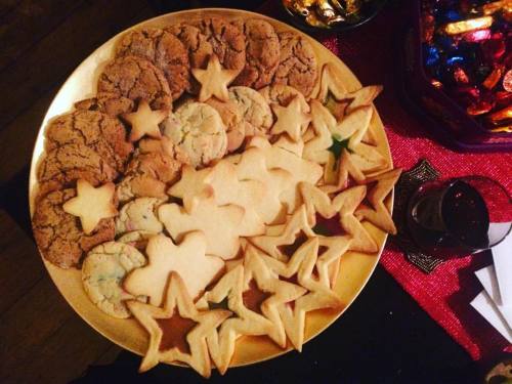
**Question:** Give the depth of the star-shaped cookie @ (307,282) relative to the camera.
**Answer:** 708 mm.

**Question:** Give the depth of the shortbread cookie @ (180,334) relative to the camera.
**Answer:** 710 mm.

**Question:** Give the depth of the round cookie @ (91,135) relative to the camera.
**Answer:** 727 mm.

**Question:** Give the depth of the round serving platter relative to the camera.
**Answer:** 720 mm.

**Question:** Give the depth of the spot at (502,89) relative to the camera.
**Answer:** 752 mm.

